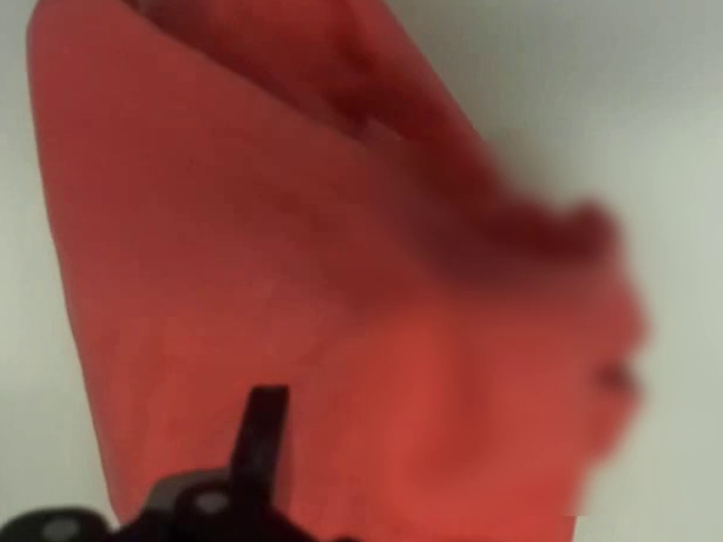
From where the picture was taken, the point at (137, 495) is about 22.7cm away.
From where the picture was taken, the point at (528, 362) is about 20.2cm away.
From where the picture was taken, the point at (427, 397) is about 20.3cm away.
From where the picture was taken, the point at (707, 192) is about 27.3cm away.
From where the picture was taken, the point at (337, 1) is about 21.4cm away.
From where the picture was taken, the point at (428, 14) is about 25.5cm away.
